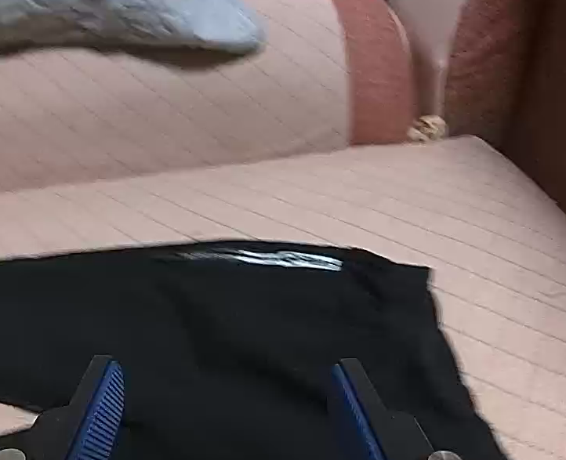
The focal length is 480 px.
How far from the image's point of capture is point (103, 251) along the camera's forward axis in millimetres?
434

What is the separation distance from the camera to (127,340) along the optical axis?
1.092 ft

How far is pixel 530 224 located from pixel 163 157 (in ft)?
1.478

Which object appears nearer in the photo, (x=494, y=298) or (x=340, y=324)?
(x=340, y=324)

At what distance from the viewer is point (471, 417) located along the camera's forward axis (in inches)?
10.54

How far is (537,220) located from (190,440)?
434 mm

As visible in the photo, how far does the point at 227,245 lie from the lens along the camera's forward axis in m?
0.426

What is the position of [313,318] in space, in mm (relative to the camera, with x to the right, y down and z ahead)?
(23, 64, 345)

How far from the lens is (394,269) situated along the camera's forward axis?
385 mm

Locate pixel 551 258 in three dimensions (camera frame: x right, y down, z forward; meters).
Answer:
(0.274, 0.026, 0.435)

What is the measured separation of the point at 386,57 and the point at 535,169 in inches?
10.15

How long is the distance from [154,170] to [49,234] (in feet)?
0.571

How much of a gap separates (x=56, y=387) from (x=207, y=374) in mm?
107

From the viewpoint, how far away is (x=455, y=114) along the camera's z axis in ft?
2.142

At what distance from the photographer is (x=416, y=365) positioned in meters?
0.306

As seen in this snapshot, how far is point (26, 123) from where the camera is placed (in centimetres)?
54.8

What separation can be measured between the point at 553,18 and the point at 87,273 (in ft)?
2.142

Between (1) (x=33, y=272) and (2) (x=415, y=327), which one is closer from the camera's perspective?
(2) (x=415, y=327)

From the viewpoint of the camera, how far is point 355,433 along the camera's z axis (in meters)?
0.096

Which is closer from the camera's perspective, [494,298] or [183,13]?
[494,298]

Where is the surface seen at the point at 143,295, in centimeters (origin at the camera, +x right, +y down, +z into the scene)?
(-11.2, 5.3, 37.6)

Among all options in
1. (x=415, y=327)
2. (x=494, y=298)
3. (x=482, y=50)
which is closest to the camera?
(x=415, y=327)

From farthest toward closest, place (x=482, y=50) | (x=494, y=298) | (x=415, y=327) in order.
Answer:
1. (x=482, y=50)
2. (x=494, y=298)
3. (x=415, y=327)
